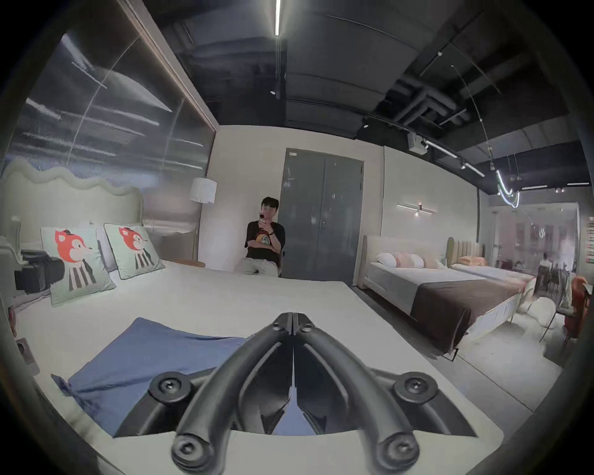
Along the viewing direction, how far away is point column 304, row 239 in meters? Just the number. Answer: 2.94
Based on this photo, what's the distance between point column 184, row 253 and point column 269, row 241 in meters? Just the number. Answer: 1.47
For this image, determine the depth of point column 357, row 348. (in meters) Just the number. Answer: 0.51
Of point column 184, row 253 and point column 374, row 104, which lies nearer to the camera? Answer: point column 374, row 104
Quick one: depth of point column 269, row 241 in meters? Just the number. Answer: 1.89
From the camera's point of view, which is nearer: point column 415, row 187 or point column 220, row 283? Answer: point column 220, row 283
